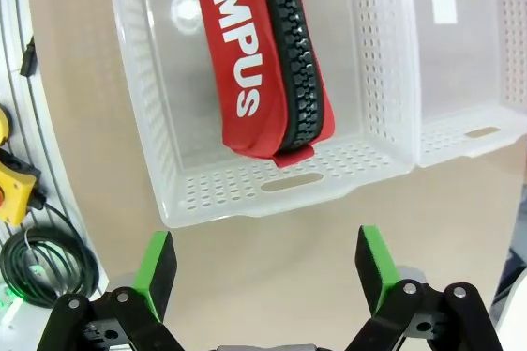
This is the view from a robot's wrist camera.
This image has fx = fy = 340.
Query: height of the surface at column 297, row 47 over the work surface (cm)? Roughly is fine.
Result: It's 11 cm up.
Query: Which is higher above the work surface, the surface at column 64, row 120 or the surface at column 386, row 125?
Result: It's the surface at column 386, row 125.
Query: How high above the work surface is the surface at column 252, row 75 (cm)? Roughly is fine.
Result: Its height is 7 cm.
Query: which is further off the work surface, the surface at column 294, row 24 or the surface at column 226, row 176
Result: The surface at column 294, row 24 is higher.
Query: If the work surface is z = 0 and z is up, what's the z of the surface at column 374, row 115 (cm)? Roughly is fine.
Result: It's 2 cm up.
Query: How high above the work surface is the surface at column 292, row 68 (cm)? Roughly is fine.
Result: It's 11 cm up.
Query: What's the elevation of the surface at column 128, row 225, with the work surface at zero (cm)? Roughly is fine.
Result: Its height is 0 cm.
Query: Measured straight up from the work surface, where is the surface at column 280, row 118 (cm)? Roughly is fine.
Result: It's 10 cm up.
